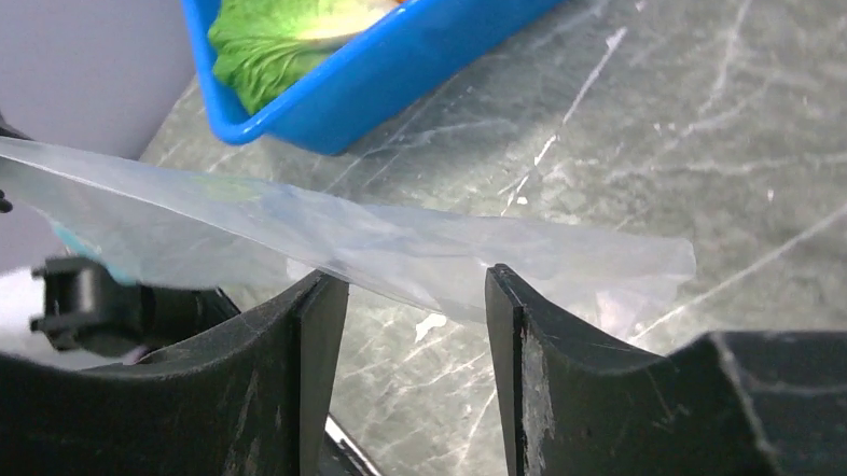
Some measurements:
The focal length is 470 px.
| fingertip-to-green lettuce at x=289, y=18 distance | 12.4 inches. |
